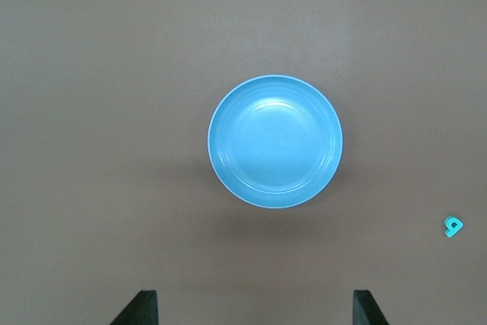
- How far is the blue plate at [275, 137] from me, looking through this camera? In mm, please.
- Approximately 507mm.
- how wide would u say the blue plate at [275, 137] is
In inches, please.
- That'd be about 7.8in.
